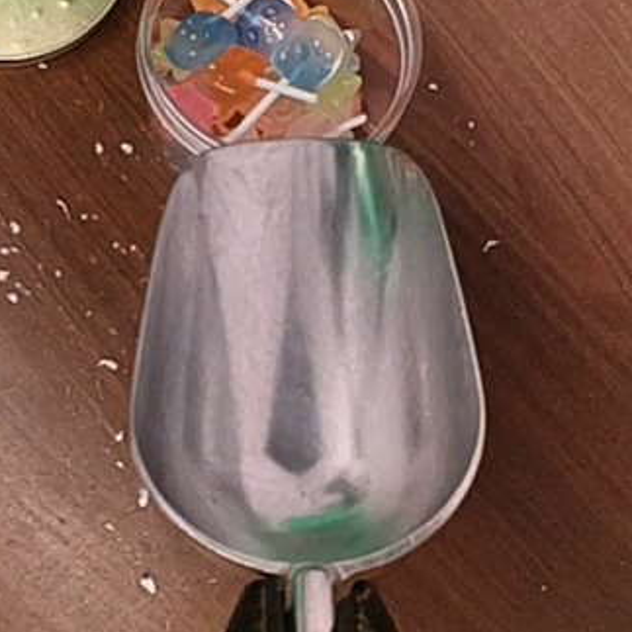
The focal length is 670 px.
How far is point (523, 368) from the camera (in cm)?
25.0
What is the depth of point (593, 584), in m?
0.246
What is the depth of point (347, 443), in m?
0.100
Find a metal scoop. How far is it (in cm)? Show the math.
Location: (306, 407)
Opposite edges: (132, 433), (482, 433)
Apparent size = 482 − 132 = 350 px
Physical size ≈ 5.6 cm
Distance from the camera = focal length × physical size / apparent size = 670 × 5.6 / 350 = 10.7 cm
